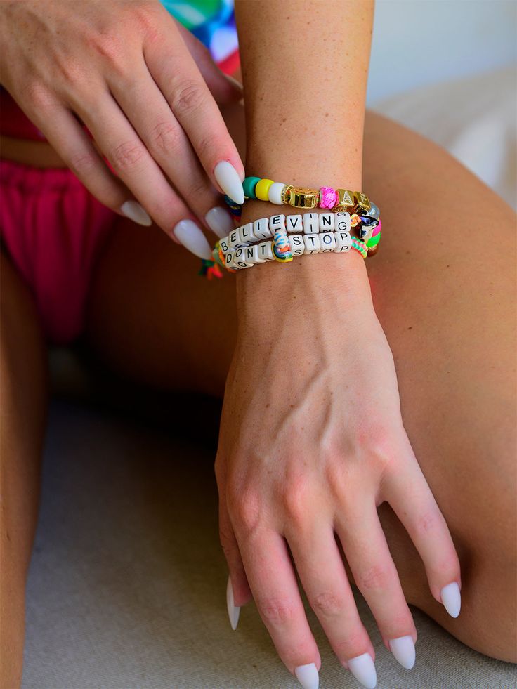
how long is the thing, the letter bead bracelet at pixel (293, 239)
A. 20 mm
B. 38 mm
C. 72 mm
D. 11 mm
C

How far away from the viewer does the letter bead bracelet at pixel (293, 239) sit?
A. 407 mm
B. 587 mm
A

